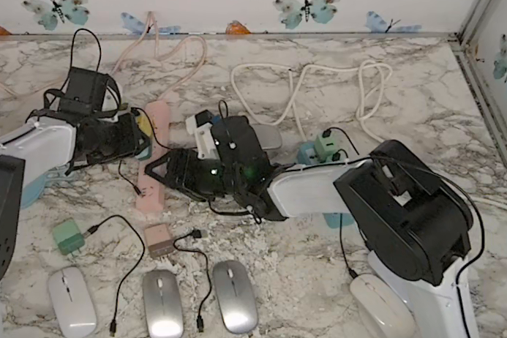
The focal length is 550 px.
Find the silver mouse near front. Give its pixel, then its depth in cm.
(162, 298), 84.9 cm
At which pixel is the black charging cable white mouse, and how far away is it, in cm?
(113, 325), 84.5 cm
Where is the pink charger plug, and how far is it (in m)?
(159, 238), 0.912 m
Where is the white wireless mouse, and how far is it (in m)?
(72, 301), 0.846 m
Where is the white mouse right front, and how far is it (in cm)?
(382, 308), 84.4 cm
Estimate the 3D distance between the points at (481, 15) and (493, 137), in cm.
27.5
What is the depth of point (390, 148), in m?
0.612
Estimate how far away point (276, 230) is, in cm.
94.5
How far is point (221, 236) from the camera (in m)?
0.941
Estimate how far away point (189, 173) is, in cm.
89.0
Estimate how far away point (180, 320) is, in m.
0.842
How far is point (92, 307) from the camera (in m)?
0.846
